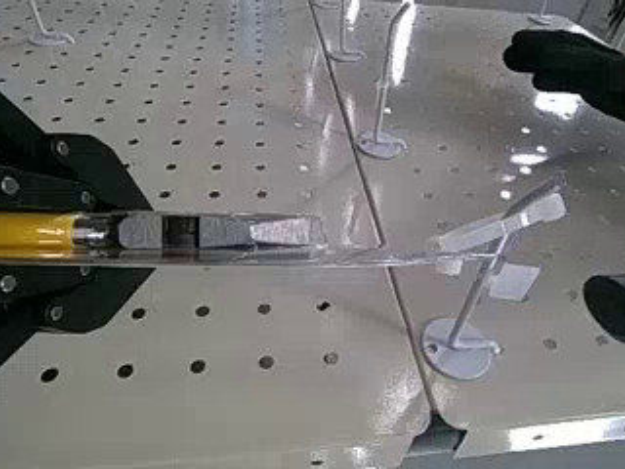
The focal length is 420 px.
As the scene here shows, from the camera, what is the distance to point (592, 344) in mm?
204

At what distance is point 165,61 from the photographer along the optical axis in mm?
395

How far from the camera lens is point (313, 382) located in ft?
0.593

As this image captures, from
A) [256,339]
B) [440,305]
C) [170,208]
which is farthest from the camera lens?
[170,208]

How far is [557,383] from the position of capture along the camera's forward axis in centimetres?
18.7

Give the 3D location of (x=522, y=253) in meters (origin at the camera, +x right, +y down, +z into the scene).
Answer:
(0.126, 0.011, 0.248)

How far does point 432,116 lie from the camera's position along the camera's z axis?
362 mm

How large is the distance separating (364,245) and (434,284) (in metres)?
0.045

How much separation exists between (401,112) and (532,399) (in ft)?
0.834

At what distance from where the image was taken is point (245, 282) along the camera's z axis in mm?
217

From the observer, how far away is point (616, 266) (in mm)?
245

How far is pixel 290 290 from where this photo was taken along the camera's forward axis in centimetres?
21.5

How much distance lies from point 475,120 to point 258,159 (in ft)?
0.646

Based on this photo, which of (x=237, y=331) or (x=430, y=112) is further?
(x=430, y=112)

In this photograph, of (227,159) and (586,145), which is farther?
(586,145)

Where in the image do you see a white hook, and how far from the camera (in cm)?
[458,358], 19.2 cm

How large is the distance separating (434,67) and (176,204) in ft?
1.055

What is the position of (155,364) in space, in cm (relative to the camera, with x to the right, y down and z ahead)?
(-6.7, 5.5, 18.1)
